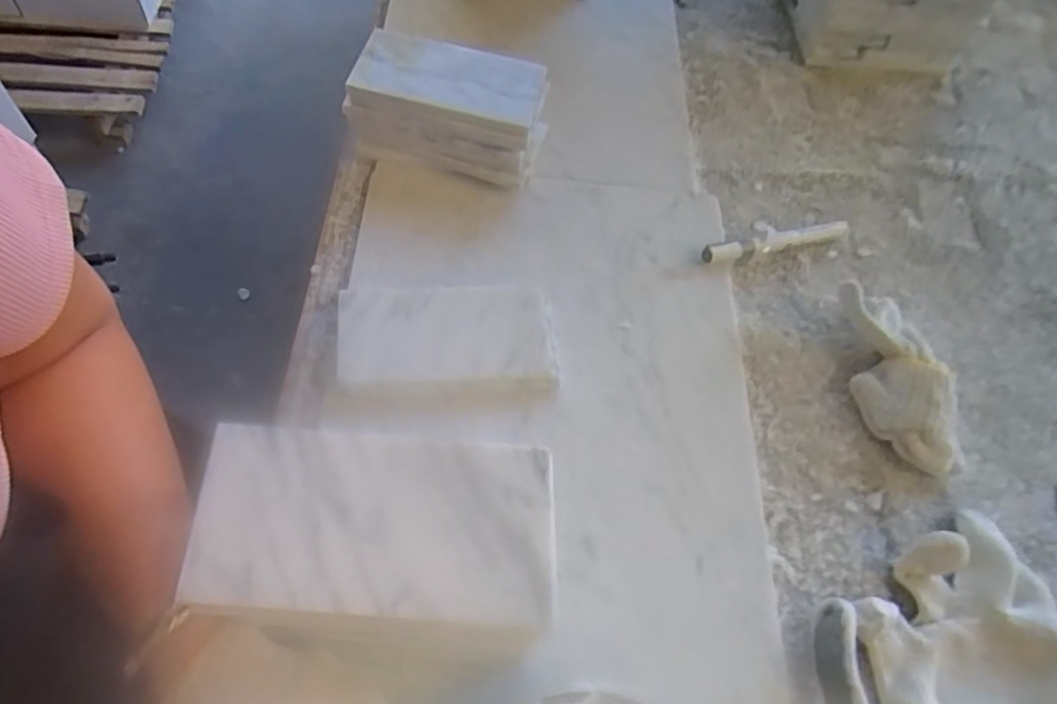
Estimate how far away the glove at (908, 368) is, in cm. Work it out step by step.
Edge pixels: (843, 309), (962, 454)
Physical size ≈ 13.7 cm
Size in the image = √((962 - 843)² + (454 - 309)²) = 188 px
Focal length ≈ 630 px
Depth = focal length × physical size / size in the image = 630 × 13.7 / 188 = 45.9 cm
